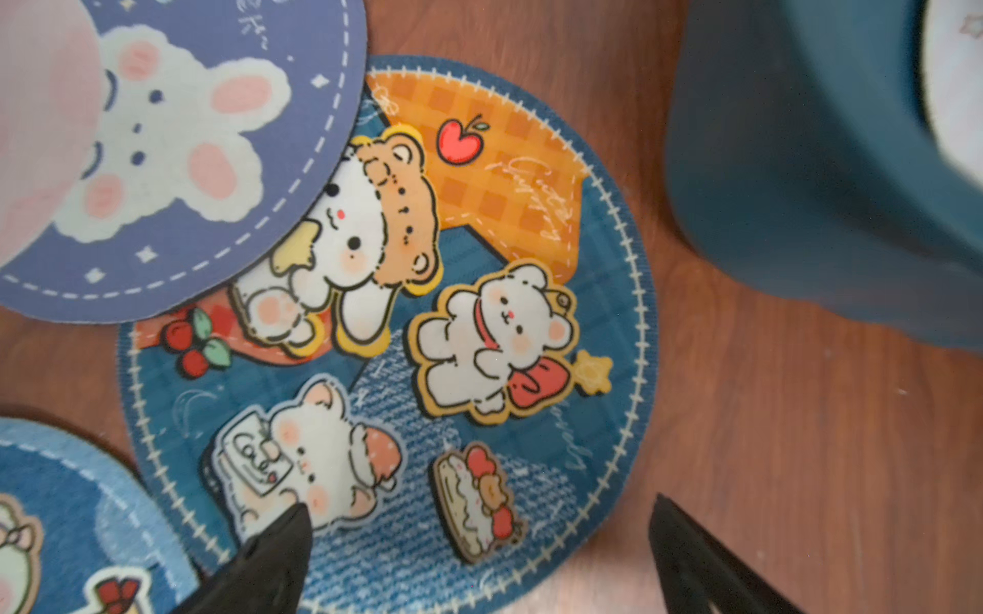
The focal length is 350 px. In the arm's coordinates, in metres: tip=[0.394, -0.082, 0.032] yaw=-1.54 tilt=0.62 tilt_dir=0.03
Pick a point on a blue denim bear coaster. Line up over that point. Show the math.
Blue denim bear coaster: pixel (389, 329)
Spot straight below the gripper: (484, 490)
Offset right in the image ≈ -0.032 m
Offset up in the image ≈ 0.048 m
Image right, in the arm's axes = (cos(yaw), sin(yaw)) = (cos(-1.54), sin(-1.54)) = (0.031, -1.000)
Image up, in the arm's axes = (-sin(yaw), cos(yaw)) = (1.000, 0.031)
Move = offset right × image right + offset up × image up = -0.032 × (0.031, -1.000) + 0.048 × (1.000, 0.031) = (0.047, 0.033) m
Target = tip + move = (0.394, -0.082) + (0.047, 0.033) = (0.441, -0.049) m
Length of the move = √(0.047² + 0.033²) = 0.057 m
Already lined up (within 0.02 m)? 0.057 ≥ 0.02, so no
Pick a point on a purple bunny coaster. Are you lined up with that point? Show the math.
Purple bunny coaster: pixel (176, 132)
Spot straight below the gripper: (484, 490)
Offset right in the image ≈ -0.110 m
Offset up in the image ≈ 0.114 m
Image right, in the arm's axes = (cos(yaw), sin(yaw)) = (cos(-1.54), sin(-1.54)) = (0.031, -1.000)
Image up, in the arm's axes = (-sin(yaw), cos(yaw)) = (1.000, 0.031)
Move = offset right × image right + offset up × image up = -0.110 × (0.031, -1.000) + 0.114 × (1.000, 0.031) = (0.111, 0.114) m
Target = tip + move = (0.394, -0.082) + (0.111, 0.114) = (0.505, 0.032) m
Length of the move = √(0.111² + 0.114²) = 0.159 m
Lined up (within 0.02 m)? 0.159 ≥ 0.02, so no
